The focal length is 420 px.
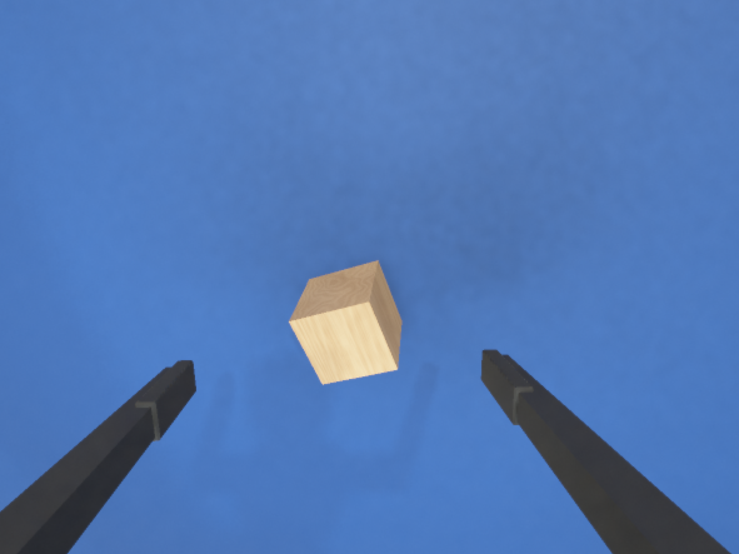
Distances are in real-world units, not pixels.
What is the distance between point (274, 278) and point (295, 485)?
0.156 metres

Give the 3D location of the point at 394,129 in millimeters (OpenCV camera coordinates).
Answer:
(9, -55, 159)

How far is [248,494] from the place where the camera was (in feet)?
0.937

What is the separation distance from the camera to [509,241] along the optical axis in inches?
6.90

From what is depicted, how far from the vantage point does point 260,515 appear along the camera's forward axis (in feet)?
0.973

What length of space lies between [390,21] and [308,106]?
0.133 ft

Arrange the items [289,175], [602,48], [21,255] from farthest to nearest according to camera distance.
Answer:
1. [21,255]
2. [289,175]
3. [602,48]

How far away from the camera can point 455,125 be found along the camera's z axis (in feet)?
0.511

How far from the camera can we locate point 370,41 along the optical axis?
146mm

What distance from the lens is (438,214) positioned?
0.568 feet

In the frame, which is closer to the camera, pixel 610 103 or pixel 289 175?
pixel 610 103

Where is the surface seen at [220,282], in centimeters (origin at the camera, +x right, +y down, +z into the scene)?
(-7.1, 0.2, 20.2)

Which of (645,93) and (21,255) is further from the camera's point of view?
(21,255)

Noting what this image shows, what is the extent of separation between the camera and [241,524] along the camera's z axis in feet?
1.001

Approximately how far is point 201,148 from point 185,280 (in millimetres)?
67

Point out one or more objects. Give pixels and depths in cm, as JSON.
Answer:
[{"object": "block", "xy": [349, 324], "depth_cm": 16.3}]

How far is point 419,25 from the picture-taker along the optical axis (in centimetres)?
14.2

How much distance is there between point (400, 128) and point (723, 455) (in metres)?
0.234
